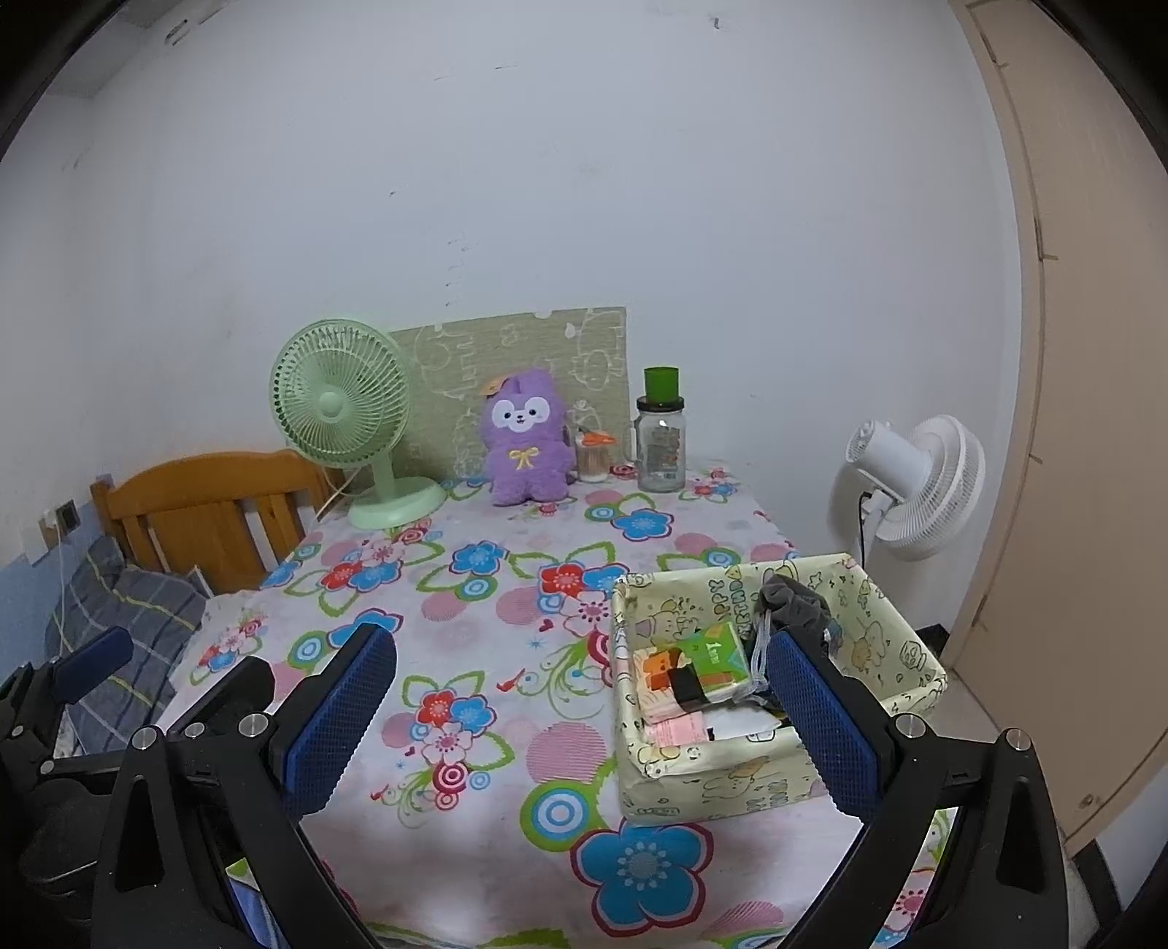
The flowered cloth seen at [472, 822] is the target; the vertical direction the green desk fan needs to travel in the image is down.
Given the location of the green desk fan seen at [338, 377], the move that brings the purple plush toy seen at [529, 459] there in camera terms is 239 mm to the left, 99 mm up and 155 mm back.
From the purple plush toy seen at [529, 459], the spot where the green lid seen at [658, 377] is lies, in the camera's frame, 187 mm to the right, 116 mm up and 41 mm back.
